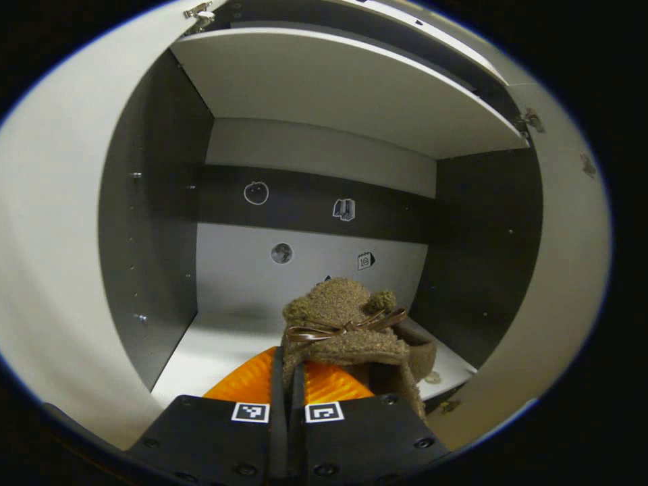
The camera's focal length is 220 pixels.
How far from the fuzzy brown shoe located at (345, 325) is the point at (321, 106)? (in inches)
13.1
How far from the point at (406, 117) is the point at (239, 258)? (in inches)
15.5
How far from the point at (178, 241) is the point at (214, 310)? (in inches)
7.5
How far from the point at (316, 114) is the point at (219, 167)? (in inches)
7.7
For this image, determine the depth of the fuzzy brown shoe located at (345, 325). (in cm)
13.1
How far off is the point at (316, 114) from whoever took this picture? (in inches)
11.9
